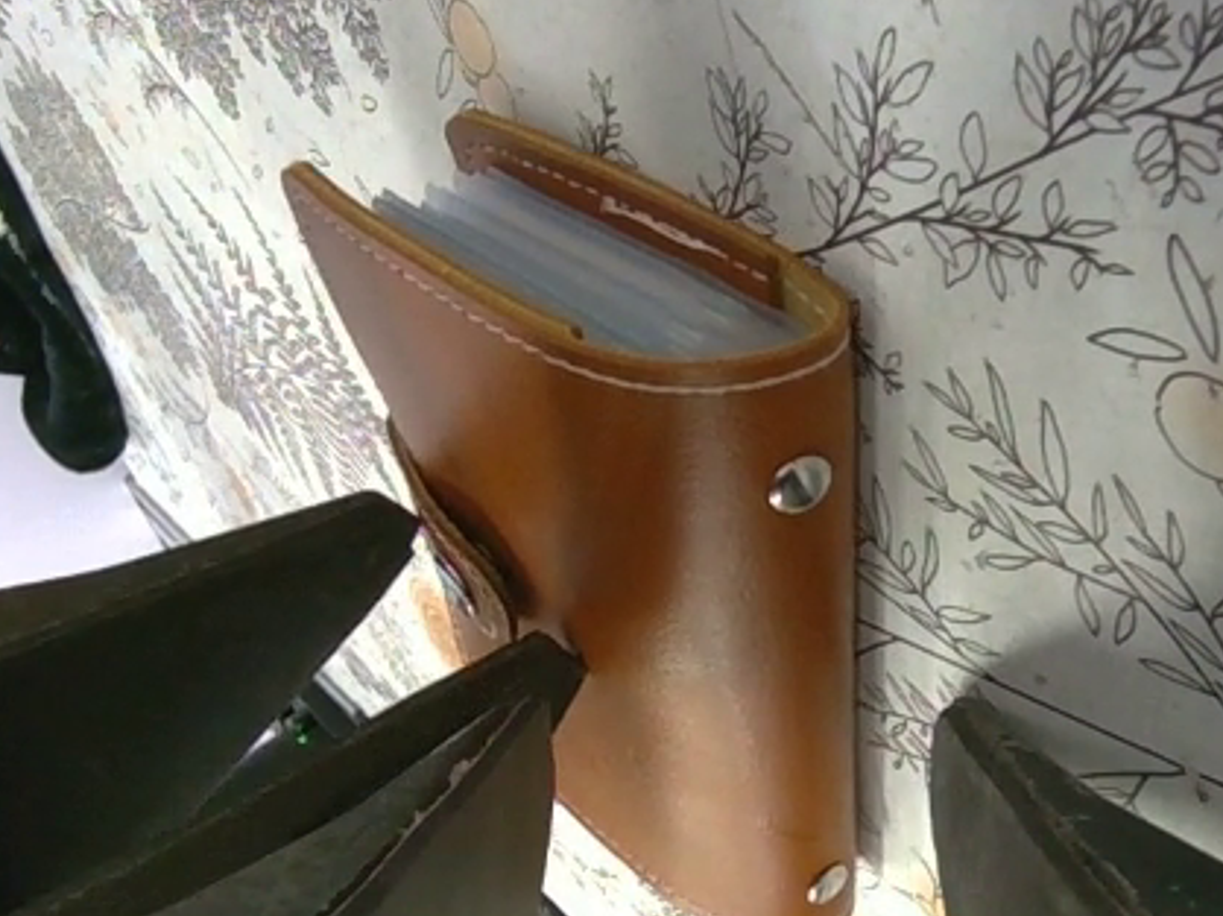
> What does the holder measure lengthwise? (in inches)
4.5in
